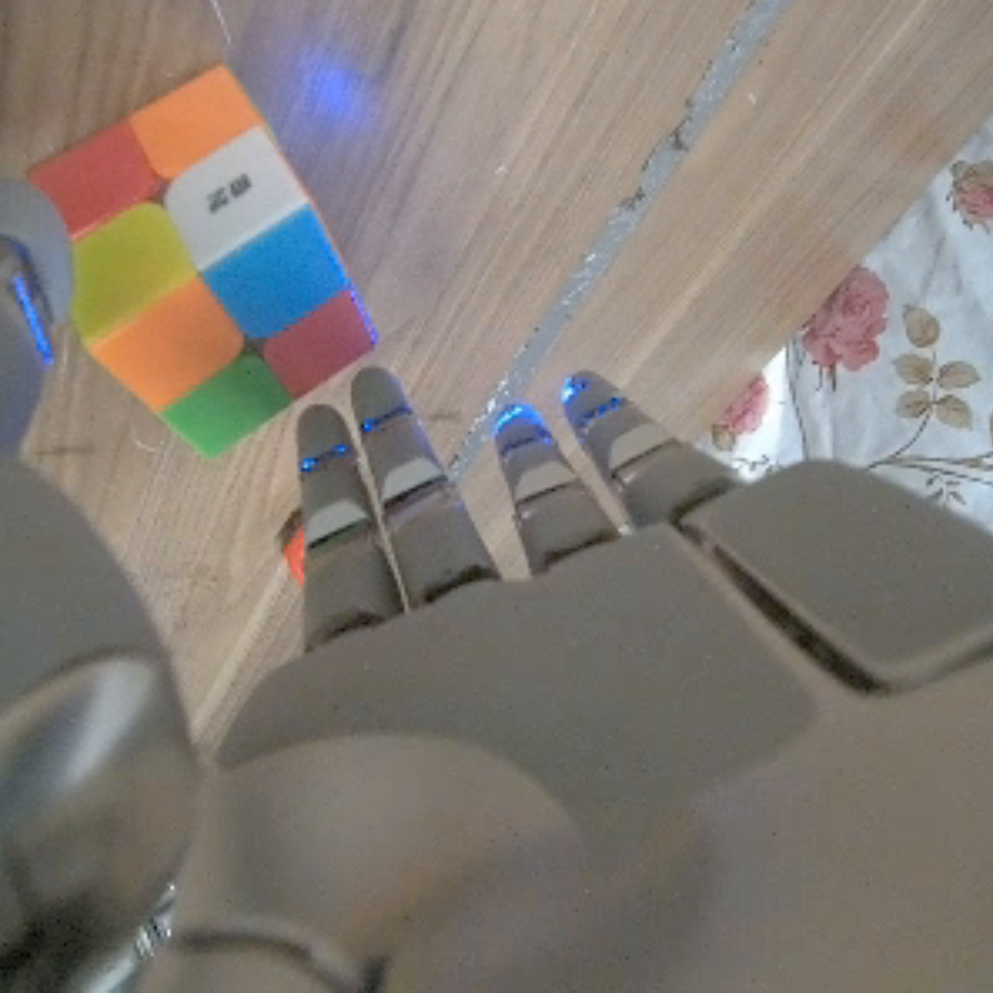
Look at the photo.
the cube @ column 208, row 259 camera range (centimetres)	13.9
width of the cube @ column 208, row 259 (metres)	0.048
